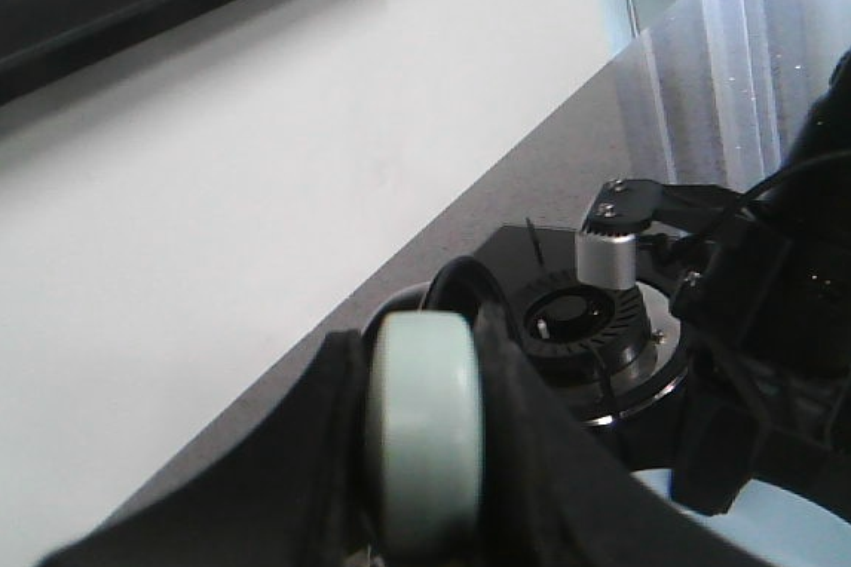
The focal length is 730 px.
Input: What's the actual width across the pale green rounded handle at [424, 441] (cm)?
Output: Just about 1.5 cm.
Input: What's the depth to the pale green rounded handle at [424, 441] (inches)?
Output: I'd say 3.5 in.
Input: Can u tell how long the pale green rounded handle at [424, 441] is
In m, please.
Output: My estimate is 0.034 m.
